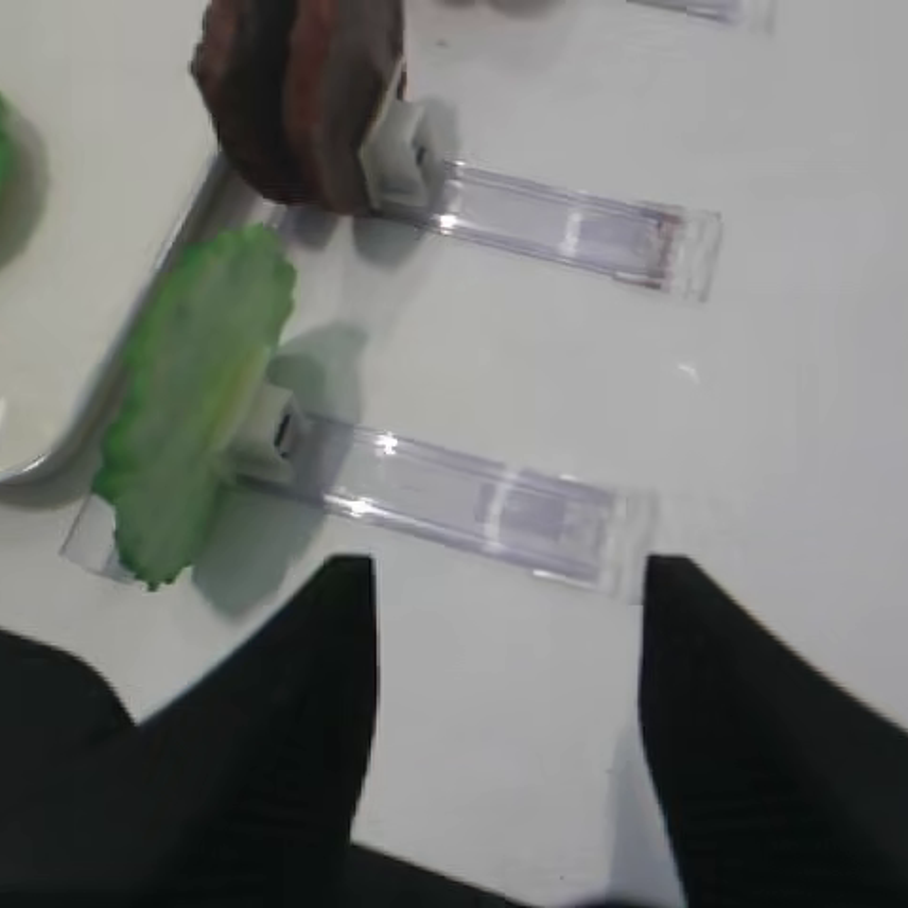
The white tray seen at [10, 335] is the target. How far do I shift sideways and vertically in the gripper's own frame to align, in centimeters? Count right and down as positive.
[-19.3, 3.3]

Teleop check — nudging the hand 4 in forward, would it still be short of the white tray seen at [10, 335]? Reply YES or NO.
YES.

